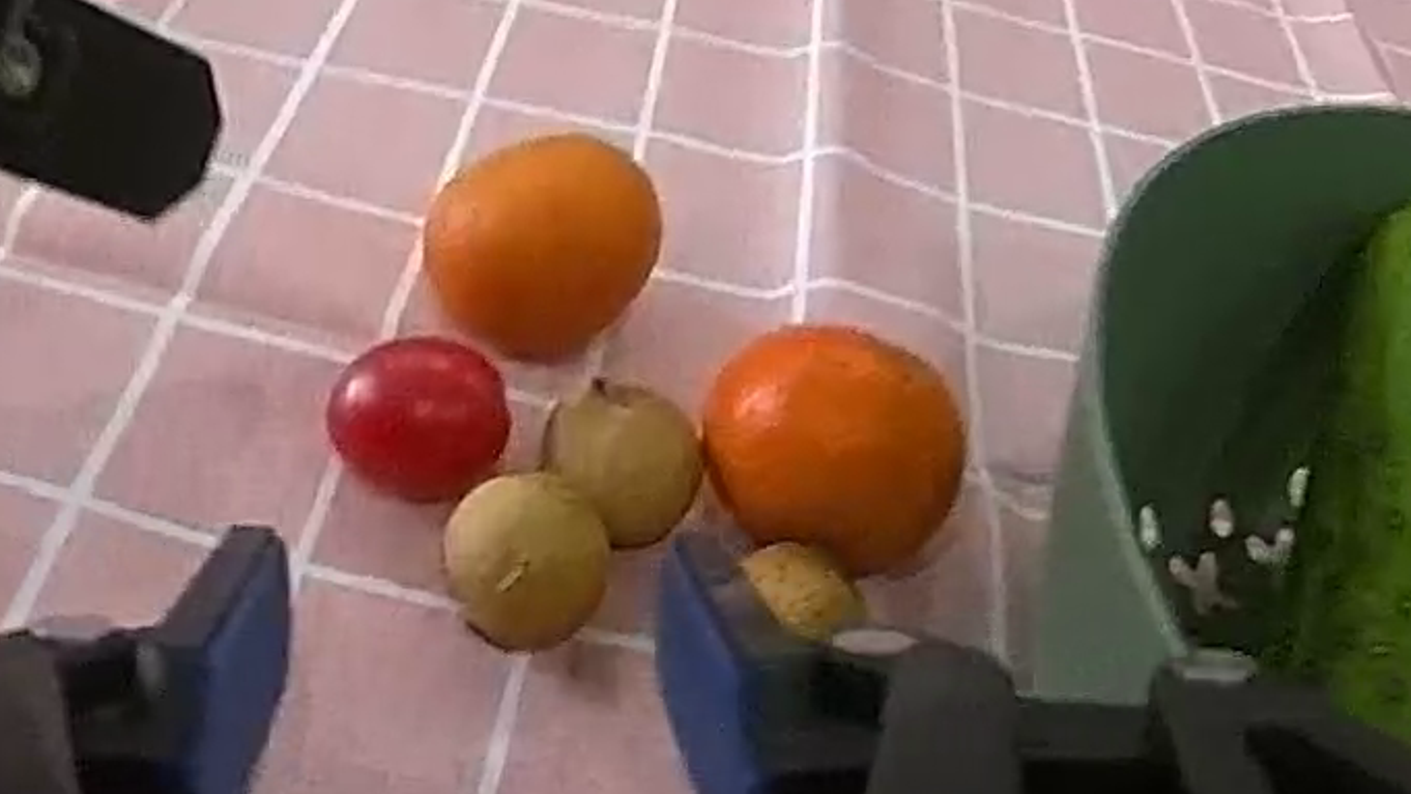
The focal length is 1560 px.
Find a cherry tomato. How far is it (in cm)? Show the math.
Pixel: (415, 413)
Endpoints: (361, 477), (484, 354)
Apparent span = sqrt((484 - 361)^2 + (477 - 354)^2) = 174 px
Actual span: about 2.9 cm
Distance = focal length * actual span / apparent span = 1560 * 2.9 / 174 = 26.0 cm
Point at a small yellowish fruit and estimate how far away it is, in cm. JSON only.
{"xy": [622, 442], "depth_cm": 24.7}
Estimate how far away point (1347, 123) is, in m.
0.24
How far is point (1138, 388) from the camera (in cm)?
23.4
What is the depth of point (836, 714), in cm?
10.3
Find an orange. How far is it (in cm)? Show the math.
Pixel: (829, 423)
Endpoints: (707, 397), (957, 490)
Apparent span = sqrt((957 - 707)^2 + (490 - 397)^2) = 267 px
Actual span: about 4.4 cm
Distance = focal length * actual span / apparent span = 1560 * 4.4 / 267 = 25.7 cm
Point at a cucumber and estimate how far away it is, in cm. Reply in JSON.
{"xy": [1393, 573], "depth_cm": 19.4}
